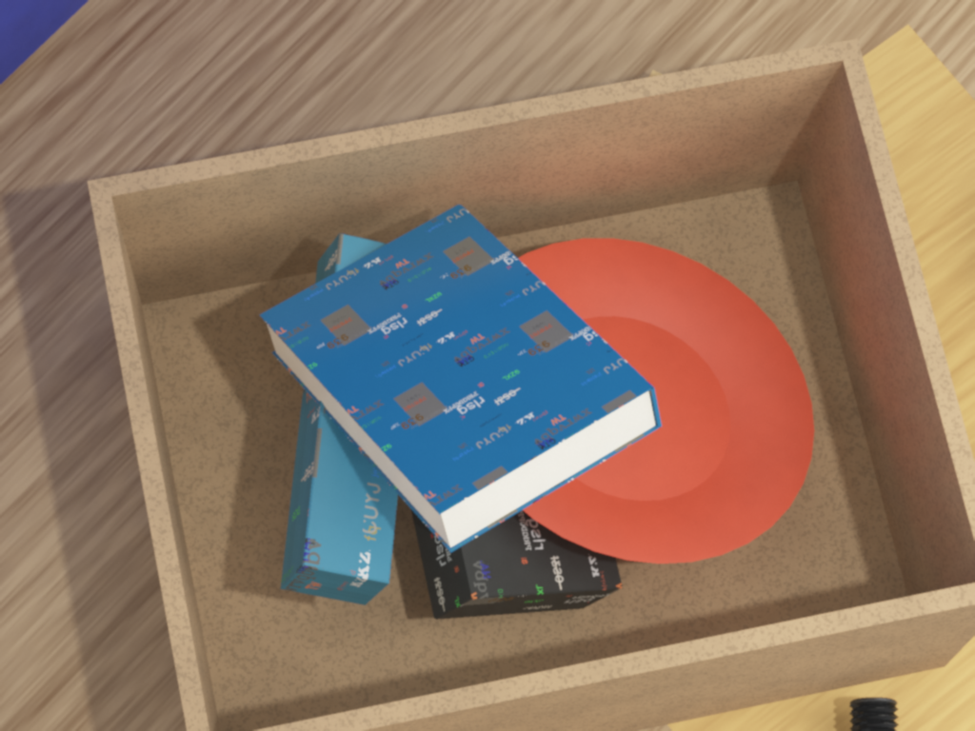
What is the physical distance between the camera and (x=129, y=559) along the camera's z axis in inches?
57.88

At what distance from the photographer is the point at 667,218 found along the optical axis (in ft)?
5.042

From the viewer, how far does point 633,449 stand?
4.724ft

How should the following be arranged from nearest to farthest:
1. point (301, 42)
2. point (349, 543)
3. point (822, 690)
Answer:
point (349, 543)
point (822, 690)
point (301, 42)

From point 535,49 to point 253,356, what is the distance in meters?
0.247

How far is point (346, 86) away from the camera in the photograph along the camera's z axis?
5.115ft

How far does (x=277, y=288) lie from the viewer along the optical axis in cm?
151.7

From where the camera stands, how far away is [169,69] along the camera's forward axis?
1559 millimetres

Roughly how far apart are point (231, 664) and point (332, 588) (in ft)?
0.415

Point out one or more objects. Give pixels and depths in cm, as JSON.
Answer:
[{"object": "book", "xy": [461, 375], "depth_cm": 131.9}]

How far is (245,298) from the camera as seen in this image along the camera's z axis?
1.514 meters

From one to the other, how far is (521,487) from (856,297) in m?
0.271

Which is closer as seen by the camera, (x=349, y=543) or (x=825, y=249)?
(x=349, y=543)

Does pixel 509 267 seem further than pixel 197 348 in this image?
No

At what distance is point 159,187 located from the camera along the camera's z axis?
53.33 inches

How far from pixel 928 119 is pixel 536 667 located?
1.301 ft

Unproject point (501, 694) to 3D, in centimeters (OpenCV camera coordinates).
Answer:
(0.7, 15.6, 128.1)

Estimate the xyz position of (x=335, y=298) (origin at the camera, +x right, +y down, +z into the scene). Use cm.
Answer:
(-7.7, -3.4, 137.5)
